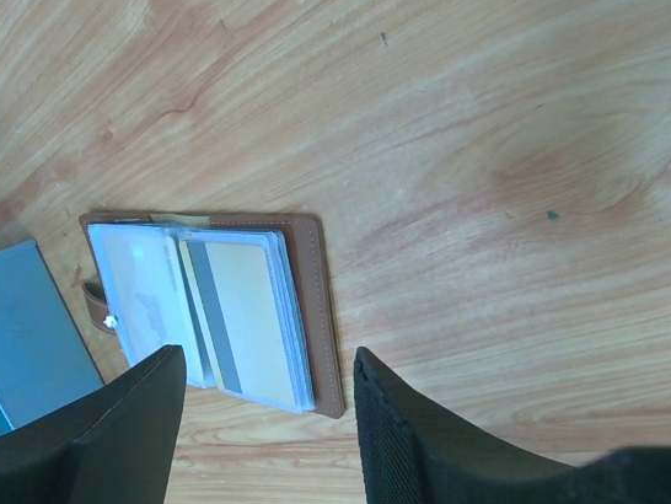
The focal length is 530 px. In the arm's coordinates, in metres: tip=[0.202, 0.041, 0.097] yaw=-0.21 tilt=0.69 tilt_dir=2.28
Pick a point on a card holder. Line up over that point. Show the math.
Card holder: at (299, 228)
Where the gripper would land: (388, 256)
Gap right in the image: about -0.041 m
Gap up in the image: about 0.005 m
Image right, in the arm's axes = (cos(yaw), sin(yaw)) = (cos(-0.21), sin(-0.21)) = (0.978, -0.208)
Image up, in the arm's axes = (-sin(yaw), cos(yaw)) = (0.208, 0.978)
Move = gap right * image right + gap up * image up = -0.041 * (0.978, -0.208) + 0.005 * (0.208, 0.978) = (-0.039, 0.013) m
Goal = tip + move = (0.202, 0.041) + (-0.039, 0.013) = (0.163, 0.054) m
Distance to move = sqrt((-0.039)^2 + 0.013^2) = 0.041 m
Lined up to begin with (within 0.02 m)? 0.041 >= 0.02, so no
